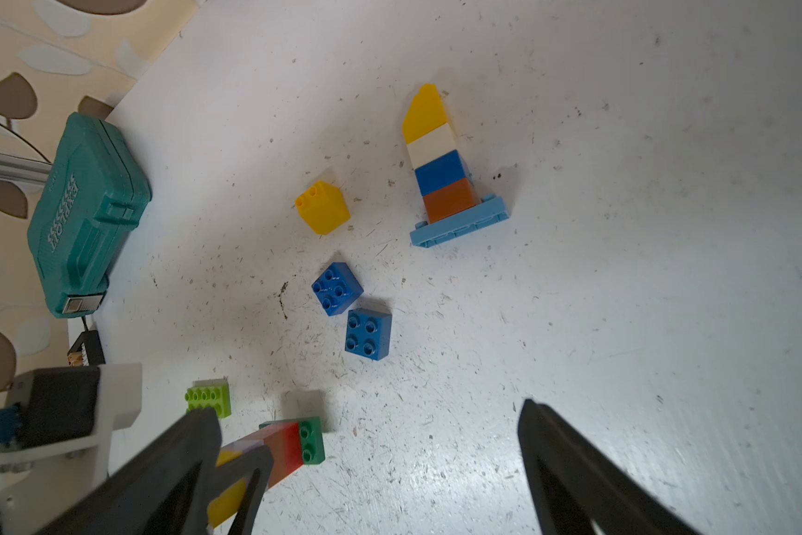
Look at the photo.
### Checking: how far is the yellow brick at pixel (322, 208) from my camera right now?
0.270 m.

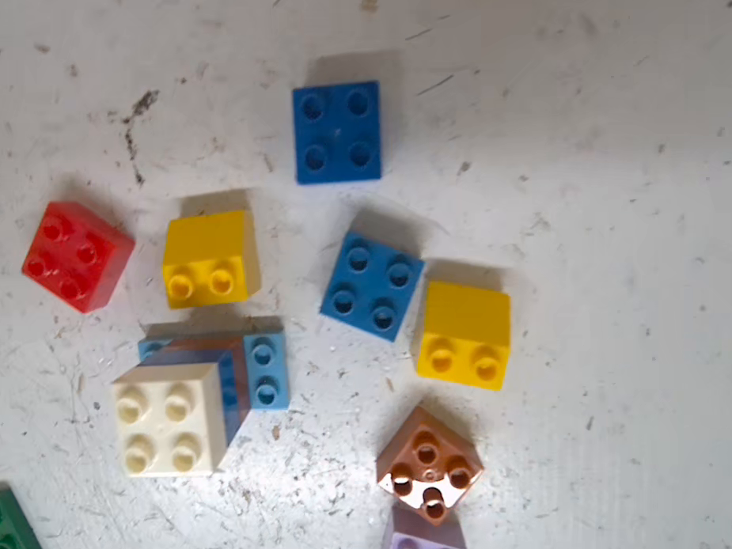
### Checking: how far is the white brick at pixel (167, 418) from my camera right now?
0.170 m.

